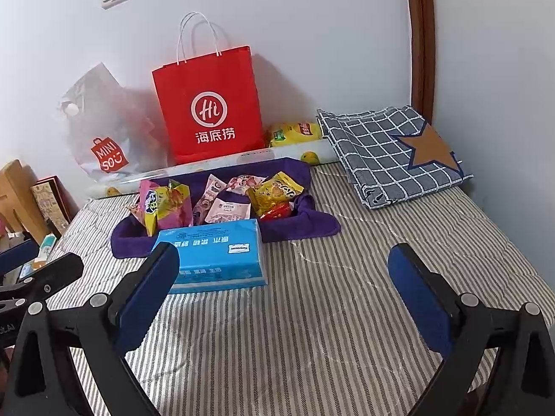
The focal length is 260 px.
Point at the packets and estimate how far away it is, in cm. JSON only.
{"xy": [276, 193], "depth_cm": 41.3}
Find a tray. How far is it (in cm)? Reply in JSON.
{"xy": [136, 244], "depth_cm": 36.8}
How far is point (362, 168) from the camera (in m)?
0.463
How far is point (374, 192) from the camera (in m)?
0.423
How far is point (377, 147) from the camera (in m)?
0.541
